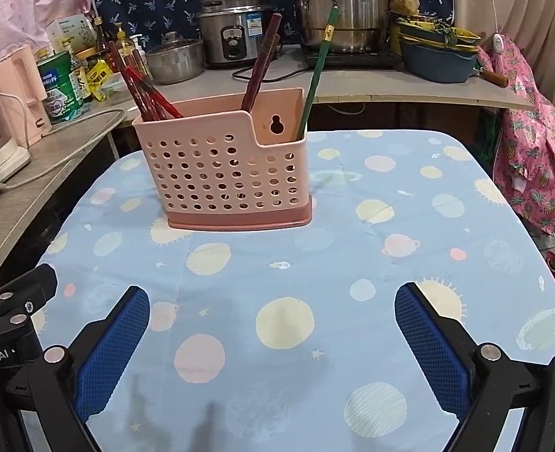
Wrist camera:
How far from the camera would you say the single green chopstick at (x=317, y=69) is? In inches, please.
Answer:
11.3 in, roughly.
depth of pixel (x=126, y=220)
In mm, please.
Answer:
I'd estimate 405 mm.
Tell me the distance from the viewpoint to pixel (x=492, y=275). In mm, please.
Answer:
Somewhere near 266 mm.
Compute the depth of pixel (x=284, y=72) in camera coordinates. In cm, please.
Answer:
About 76.2 cm from the camera.
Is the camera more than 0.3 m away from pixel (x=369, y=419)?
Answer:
nope
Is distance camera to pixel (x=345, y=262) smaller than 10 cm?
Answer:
nope
